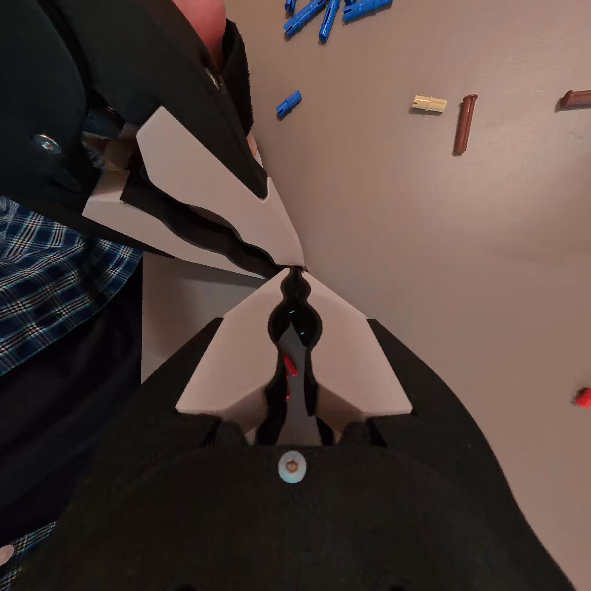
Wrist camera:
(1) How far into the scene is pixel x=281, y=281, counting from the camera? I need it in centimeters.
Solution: Approx. 11.8 cm
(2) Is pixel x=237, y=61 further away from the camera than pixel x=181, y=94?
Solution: Yes
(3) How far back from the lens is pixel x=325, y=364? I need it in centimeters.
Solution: Approx. 7.6 cm
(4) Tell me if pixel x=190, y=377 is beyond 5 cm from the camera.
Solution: Yes
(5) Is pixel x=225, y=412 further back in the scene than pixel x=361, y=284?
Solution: No
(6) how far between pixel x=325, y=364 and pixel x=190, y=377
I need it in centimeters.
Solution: Approx. 4.0 cm
